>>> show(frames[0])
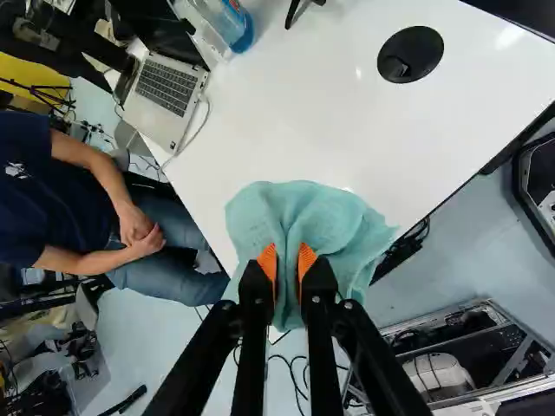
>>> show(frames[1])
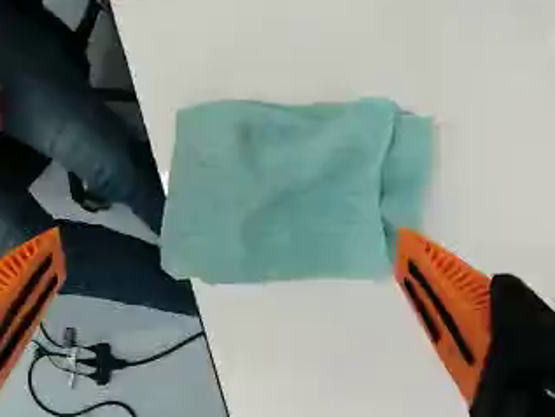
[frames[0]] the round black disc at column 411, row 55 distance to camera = 0.30m
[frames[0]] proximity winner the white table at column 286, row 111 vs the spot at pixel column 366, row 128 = the spot at pixel column 366, row 128
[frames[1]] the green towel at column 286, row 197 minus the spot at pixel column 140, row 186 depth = -0.40m
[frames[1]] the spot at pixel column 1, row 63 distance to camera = 0.58m
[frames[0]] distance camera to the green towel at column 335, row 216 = 0.19m
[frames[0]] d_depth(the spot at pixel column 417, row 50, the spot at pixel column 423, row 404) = 0.22m
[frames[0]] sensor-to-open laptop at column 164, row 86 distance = 0.56m
